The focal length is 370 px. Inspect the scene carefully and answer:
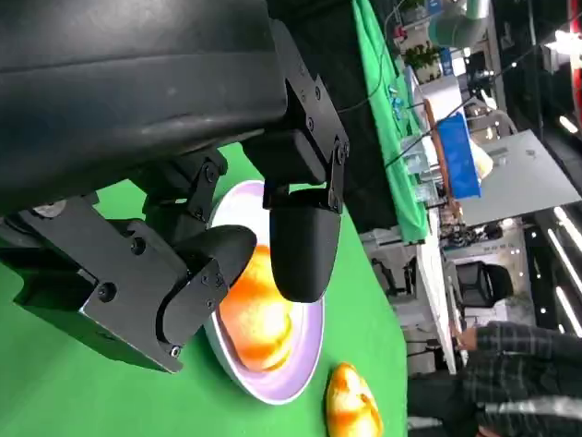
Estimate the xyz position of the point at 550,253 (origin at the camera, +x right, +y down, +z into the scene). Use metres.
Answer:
(2.807, 0.383, 3.867)

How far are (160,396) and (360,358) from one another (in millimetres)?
417

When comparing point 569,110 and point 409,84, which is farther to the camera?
point 569,110

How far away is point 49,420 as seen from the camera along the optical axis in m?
0.16

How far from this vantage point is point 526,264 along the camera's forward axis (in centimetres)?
392.8

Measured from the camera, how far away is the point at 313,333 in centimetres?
39.5

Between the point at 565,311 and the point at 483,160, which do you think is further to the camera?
the point at 565,311

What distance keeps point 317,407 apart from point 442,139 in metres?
0.80

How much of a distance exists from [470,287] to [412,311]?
201.4cm

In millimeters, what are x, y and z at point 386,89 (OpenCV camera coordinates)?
(236, -322, 898)

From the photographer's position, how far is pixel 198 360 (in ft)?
0.85

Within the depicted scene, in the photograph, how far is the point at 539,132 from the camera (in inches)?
164.89

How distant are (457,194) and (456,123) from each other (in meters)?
0.20

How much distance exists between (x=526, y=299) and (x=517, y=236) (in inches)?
31.59

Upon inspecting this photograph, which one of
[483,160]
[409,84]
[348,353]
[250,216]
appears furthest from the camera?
[409,84]

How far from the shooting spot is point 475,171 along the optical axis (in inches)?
37.92

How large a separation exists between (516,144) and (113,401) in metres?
1.55

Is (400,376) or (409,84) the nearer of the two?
(400,376)

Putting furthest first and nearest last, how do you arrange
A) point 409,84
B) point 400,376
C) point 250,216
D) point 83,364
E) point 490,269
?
1. point 490,269
2. point 409,84
3. point 400,376
4. point 250,216
5. point 83,364

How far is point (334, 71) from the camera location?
0.84 metres

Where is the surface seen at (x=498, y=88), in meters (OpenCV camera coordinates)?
(2.477, -1.560, 4.273)

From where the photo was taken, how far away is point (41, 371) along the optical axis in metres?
0.17

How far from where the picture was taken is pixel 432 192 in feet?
3.35
